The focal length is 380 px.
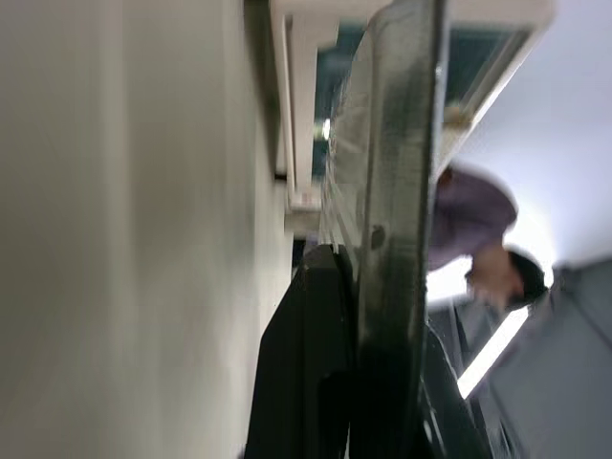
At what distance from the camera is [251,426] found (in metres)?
0.059

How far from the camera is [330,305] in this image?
67 millimetres

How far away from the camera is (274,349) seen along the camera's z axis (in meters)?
0.064

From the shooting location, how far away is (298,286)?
74mm
